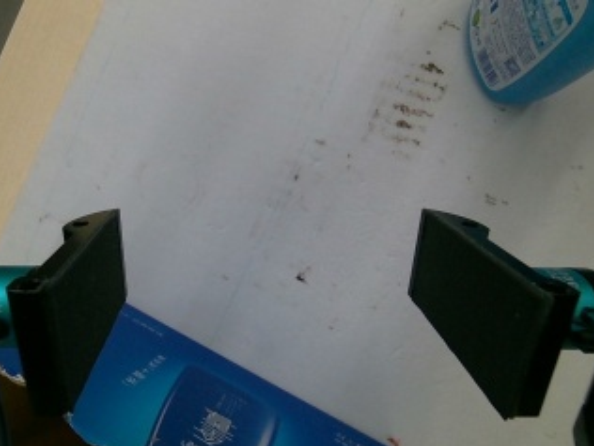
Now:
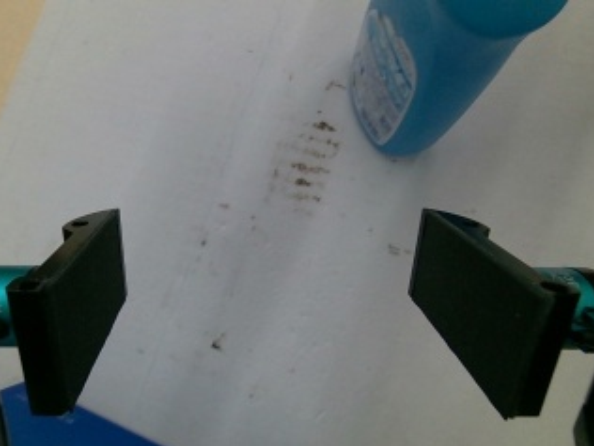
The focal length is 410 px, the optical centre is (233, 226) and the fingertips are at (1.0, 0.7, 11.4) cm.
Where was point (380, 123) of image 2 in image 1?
[505, 65]
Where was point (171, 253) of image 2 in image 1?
[263, 185]
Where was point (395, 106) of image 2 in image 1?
[536, 45]
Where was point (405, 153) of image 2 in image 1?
[518, 101]
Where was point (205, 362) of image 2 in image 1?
[289, 292]
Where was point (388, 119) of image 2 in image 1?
[518, 61]
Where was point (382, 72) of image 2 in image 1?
[529, 7]
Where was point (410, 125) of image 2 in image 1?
[546, 67]
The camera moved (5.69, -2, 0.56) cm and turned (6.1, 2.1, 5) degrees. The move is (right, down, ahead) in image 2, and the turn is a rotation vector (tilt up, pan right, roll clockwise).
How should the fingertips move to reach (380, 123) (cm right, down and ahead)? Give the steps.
In image 1: (505, 65)
Lens distortion: small
Corrected for the turn = (505, 65) rotated by (-6.1, -2.1, -5) degrees = (462, 96)
Disparity in x = 462 - 380 = 82 px
Pixels from centre = 462 - 233 = 229 px
Depth = (focal length · move right - pixels from centre · move ahead) / disparity = (410 · 5.69 - 229 · 0.56) / 82 = (2332.9 - 128.24) / 82 = 2204.66 / 82 = 26.9 cm
Right of the camera = (x - centre x) · depth / focal length = (380 - 233) · 26.9 / 410 = 9.6 cm
Down from the camera = (y - centre y) · depth / focal length = (123 - 226) · 26.9 / 410 = -6.8 cm
From the fingertips = (right, down, depth) - fingertips = (9.6, -6.8, 26.9) - (1.0, 0.7, 11.4) = (8.6, -7.5, 15.5) cm
Would the fingertips close on that exact spot? no
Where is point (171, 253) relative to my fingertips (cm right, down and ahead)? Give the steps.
In image 1: (263, 185)
Lens distortion: small
Corrected for the turn = (263, 185) rotated by (-6.1, -2.1, -5) degrees = (246, 227)
Disparity in x = 246 - 171 = 75 px
Pixels from centre = 246 - 233 = 13 px
Depth = (focal length · move right - pixels from centre · move ahead) / disparity = (410 · 5.69 - 13 · 0.56) / 75 = (2332.9 - 7.28) / 75 = 2325.62 / 75 = 31.0 cm
Right of the camera = (x - centre x) · depth / focal length = (171 - 233) · 31.0 / 410 = -4.7 cm
Down from the camera = (y - centre y) · depth / focal length = (253 - 226) · 31.0 / 410 = 2.0 cm
From the fingertips = (right, down, depth) - fingertips = (-4.7, 2.0, 31.0) - (1.0, 0.7, 11.4) = (-5.7, 1.3, 19.6) cm
Would the fingertips close on that exact spot? no
